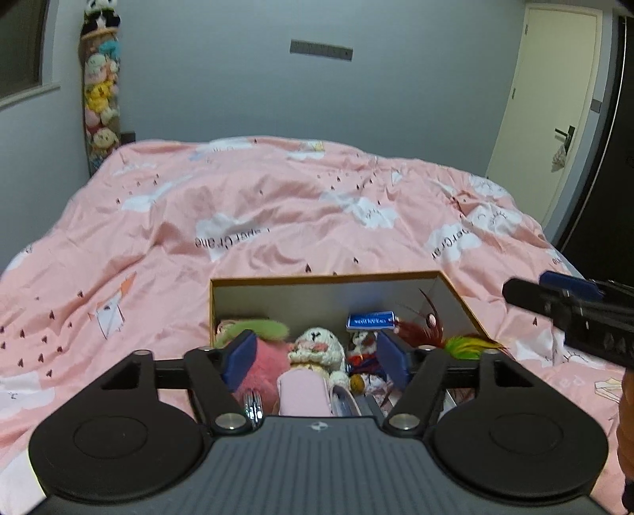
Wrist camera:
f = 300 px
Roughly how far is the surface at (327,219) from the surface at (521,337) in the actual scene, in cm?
Close to 45.3 centimetres.
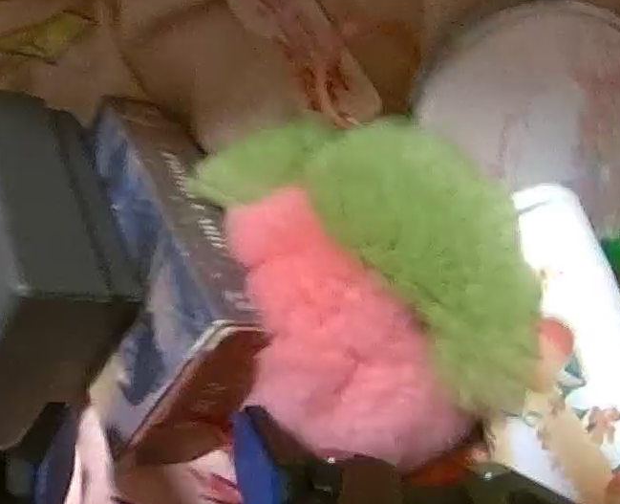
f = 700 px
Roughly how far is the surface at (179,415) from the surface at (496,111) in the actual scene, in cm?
Close to 9.6 centimetres.
